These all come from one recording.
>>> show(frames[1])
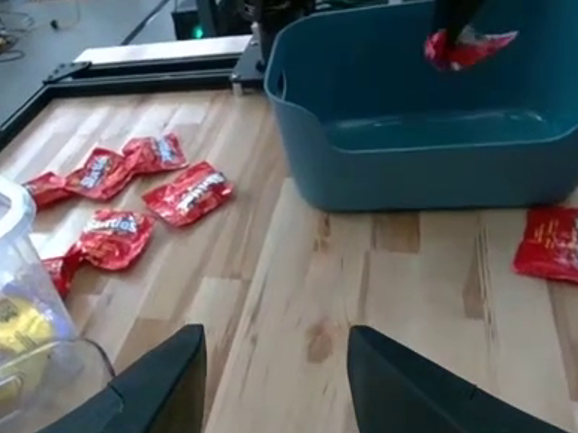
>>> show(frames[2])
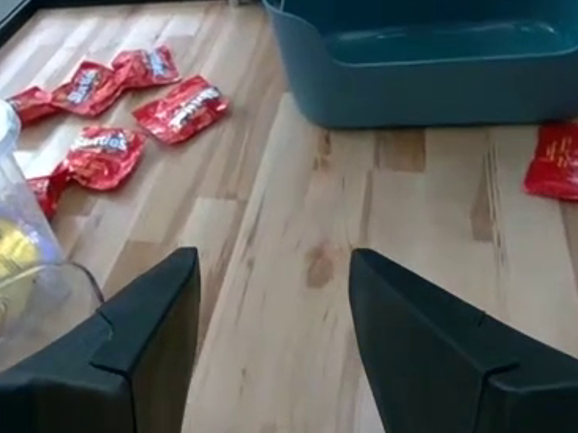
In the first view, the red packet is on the left.
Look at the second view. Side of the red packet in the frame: left.
